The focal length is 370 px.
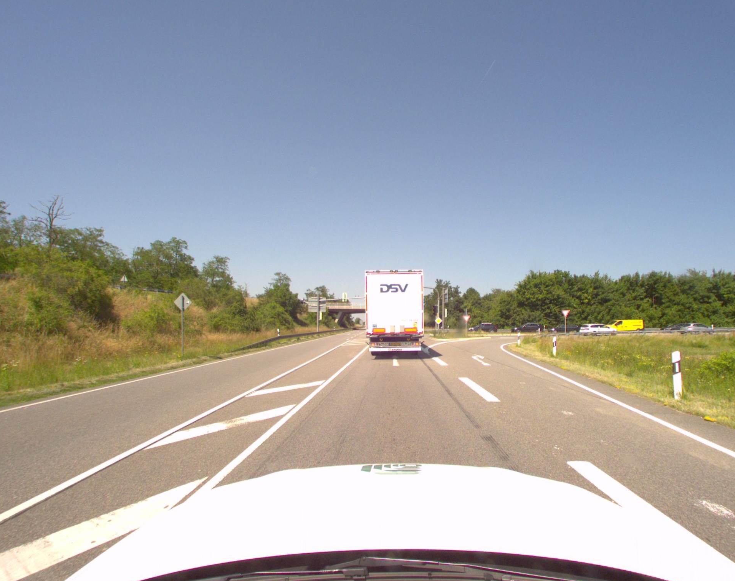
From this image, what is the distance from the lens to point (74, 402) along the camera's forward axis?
7.80 metres

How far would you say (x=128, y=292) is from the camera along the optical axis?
3029cm

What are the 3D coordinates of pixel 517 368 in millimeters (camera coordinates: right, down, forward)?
(5069, 2584, 12106)

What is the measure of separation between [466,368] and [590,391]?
470cm

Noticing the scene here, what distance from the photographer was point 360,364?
45.2 ft

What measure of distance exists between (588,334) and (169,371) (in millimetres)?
40391

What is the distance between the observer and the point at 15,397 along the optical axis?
8213 mm

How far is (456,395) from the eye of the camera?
7501 millimetres

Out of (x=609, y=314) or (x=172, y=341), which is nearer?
(x=172, y=341)

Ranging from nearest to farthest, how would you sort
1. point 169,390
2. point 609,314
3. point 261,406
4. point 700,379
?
point 261,406 → point 169,390 → point 700,379 → point 609,314

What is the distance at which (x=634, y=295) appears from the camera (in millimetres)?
59553

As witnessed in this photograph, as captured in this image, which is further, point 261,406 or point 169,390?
point 169,390

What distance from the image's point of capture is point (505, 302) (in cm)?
6340

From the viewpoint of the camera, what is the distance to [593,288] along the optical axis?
191 feet

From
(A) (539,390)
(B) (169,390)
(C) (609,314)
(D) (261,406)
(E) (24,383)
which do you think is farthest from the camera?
(C) (609,314)

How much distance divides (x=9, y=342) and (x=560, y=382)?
19.3 metres

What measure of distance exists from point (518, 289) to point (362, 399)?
202 ft

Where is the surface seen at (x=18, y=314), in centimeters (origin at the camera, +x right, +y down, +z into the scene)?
(-1322, 95, 1487)

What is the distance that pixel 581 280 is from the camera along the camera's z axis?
6059cm

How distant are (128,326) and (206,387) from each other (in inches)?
590

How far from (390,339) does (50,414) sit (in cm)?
1326

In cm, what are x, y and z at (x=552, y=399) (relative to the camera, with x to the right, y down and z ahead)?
(367, 212, 701)

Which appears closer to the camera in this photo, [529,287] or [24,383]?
[24,383]
